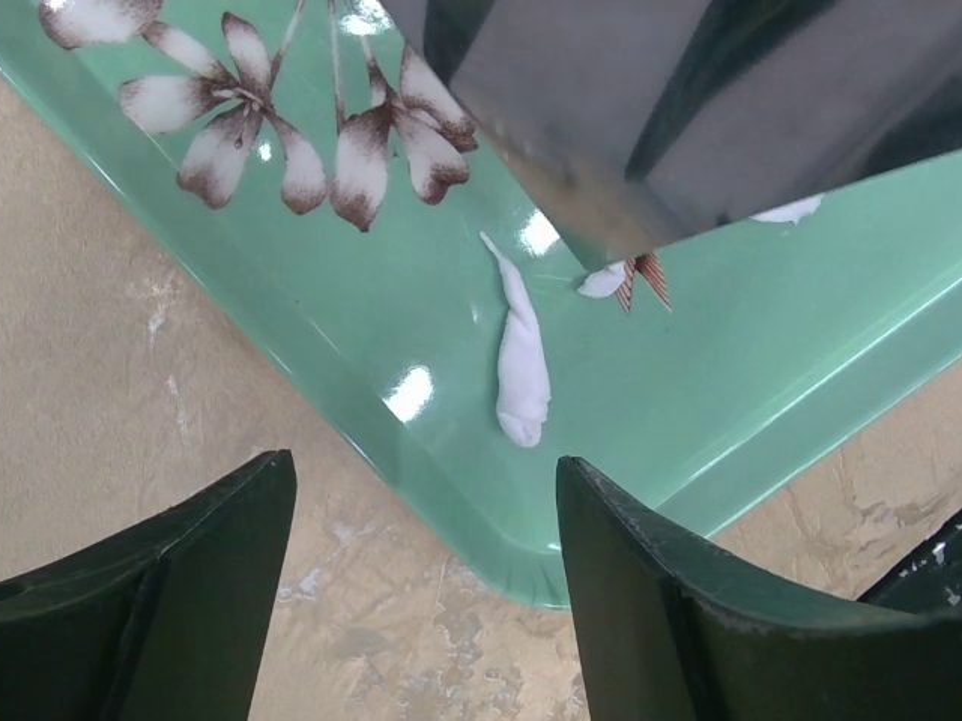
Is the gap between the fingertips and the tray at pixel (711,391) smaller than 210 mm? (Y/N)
Y
